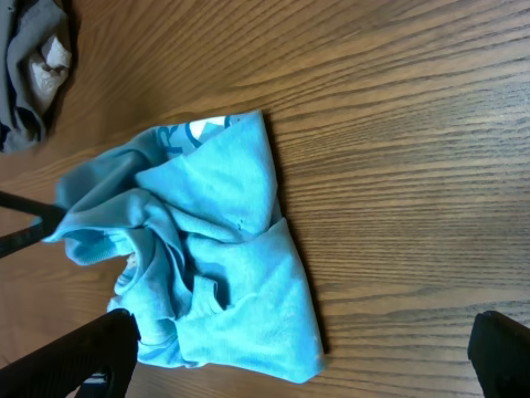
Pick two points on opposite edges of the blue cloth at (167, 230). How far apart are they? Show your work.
Actual span ≈ 21.0 cm
Opposite edges: (141, 133), (204, 362)
Span in pixels = √((204 - 141)² + (362 - 133)²) = 238 px
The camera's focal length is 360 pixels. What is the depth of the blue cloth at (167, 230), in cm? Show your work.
Depth = focal length × actual span / span in pixels = 360 × 21.0 / 238 = 31.8 cm
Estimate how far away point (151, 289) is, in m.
0.287
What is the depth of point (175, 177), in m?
0.296
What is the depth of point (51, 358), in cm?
6.5
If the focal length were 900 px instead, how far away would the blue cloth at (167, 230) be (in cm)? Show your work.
Depth = focal length × actual span / span in pixels = 900 × 21.0 / 238 = 79.4 cm
